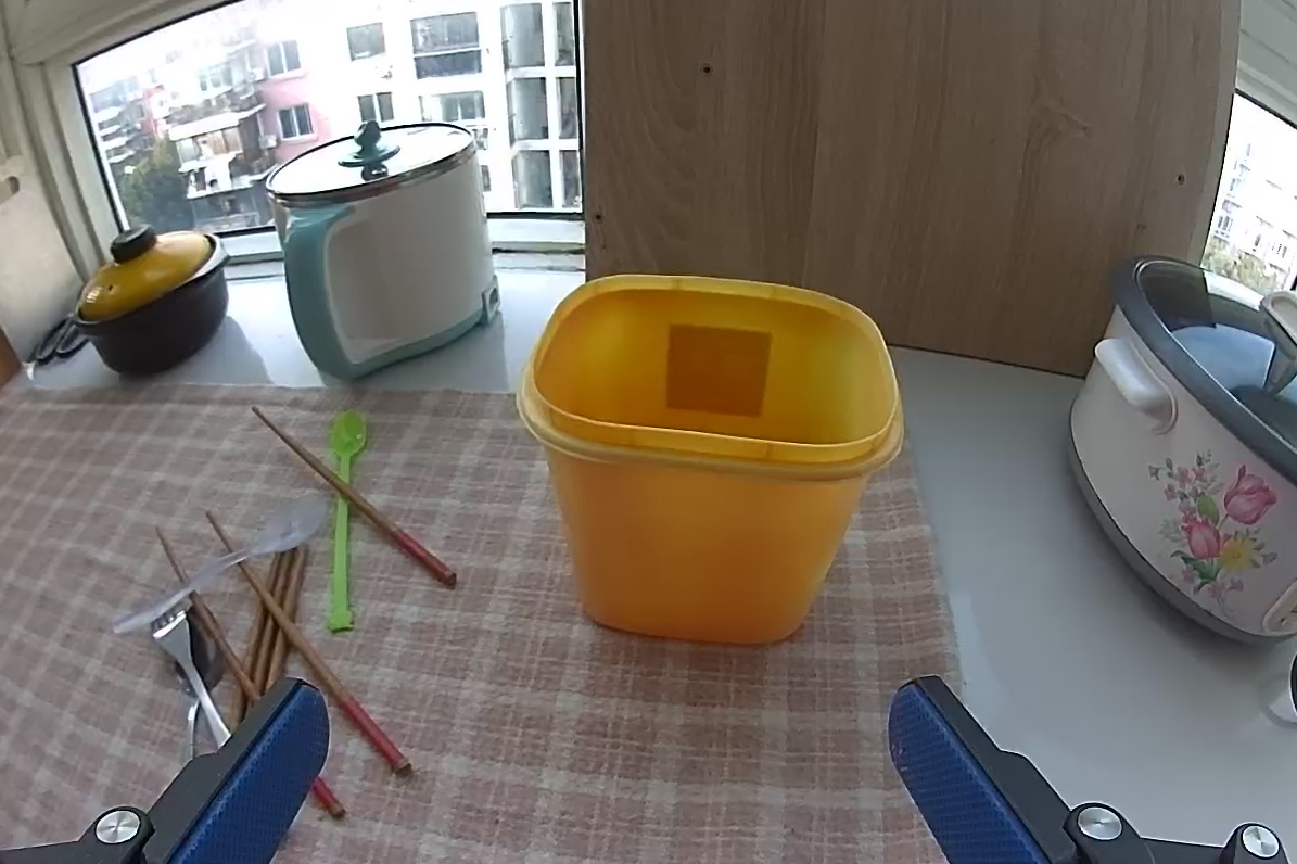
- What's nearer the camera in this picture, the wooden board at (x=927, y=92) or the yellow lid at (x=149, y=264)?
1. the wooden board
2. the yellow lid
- 1
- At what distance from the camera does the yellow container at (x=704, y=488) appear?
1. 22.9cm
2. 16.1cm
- 1
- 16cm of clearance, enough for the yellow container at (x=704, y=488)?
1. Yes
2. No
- 1
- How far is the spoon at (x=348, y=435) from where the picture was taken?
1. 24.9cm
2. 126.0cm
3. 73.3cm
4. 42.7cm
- 4
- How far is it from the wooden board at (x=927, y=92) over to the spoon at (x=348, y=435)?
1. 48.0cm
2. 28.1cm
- 1
